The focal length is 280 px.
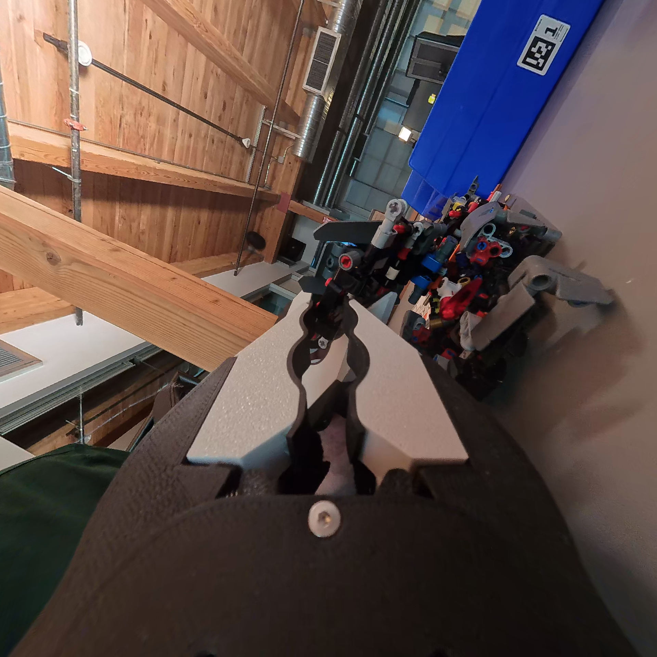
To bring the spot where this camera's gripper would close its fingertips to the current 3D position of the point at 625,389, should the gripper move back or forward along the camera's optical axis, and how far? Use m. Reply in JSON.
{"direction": "back", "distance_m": 0.065}

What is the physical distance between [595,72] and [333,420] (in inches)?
13.01

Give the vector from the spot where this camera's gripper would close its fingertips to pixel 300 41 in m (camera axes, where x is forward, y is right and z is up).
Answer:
(4.141, -0.430, 4.454)

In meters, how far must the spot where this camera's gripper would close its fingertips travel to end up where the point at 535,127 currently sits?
0.317

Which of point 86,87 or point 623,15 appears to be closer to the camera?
point 623,15

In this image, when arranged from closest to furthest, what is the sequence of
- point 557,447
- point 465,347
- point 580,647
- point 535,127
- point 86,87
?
1. point 580,647
2. point 557,447
3. point 465,347
4. point 535,127
5. point 86,87

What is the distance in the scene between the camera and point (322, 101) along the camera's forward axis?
4.043 metres

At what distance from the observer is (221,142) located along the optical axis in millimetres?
3692

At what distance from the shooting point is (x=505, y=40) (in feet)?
0.886

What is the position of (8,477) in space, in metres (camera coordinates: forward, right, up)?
(0.264, -0.307, -0.143)

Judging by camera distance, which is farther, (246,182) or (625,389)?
(246,182)

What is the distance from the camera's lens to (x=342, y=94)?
4874 mm

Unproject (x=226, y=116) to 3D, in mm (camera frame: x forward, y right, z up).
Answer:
(3567, -1326, 2743)

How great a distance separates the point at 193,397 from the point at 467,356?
13.0cm

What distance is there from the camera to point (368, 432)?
6.9 centimetres

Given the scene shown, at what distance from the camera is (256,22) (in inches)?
131.56

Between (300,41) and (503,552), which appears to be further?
(300,41)

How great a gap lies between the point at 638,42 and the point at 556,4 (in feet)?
0.508

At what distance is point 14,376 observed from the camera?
176.3 centimetres

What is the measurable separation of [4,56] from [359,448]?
307.0 centimetres

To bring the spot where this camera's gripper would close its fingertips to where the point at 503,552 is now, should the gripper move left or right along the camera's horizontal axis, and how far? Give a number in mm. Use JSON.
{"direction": "right", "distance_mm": 28}

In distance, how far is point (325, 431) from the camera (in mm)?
211

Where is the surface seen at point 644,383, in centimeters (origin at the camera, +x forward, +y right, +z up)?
(8.3, 9.5, -1.7)

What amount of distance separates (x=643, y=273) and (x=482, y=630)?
126mm

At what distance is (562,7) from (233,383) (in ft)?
1.441

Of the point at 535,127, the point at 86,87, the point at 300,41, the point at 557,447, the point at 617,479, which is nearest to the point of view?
the point at 617,479

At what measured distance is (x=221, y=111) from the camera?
3.453 meters
